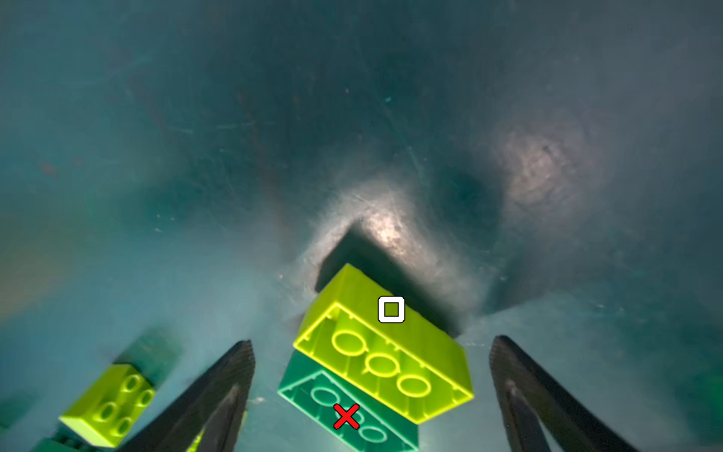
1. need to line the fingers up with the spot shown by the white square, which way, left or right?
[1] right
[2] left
1
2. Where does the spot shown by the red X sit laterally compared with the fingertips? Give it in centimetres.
Left: 0.6 centimeters.
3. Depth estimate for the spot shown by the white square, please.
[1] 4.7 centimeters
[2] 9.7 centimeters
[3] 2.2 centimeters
2
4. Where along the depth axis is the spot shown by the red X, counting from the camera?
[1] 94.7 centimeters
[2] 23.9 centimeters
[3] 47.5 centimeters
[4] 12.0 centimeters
4
